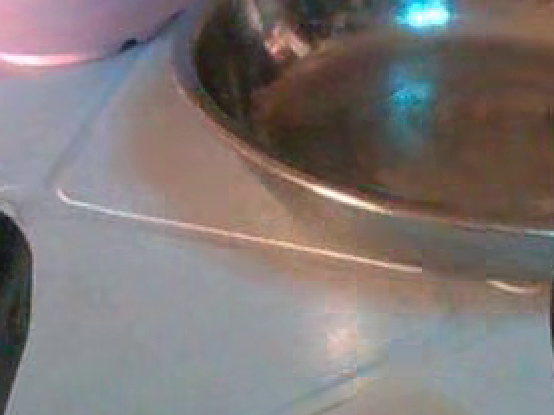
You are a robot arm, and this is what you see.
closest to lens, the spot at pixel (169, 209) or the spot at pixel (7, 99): spot at pixel (169, 209)
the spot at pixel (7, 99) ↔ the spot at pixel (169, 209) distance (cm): 8.8
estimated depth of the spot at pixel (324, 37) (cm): 25.5
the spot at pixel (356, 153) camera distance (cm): 22.0
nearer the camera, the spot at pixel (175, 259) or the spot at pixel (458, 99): spot at pixel (175, 259)
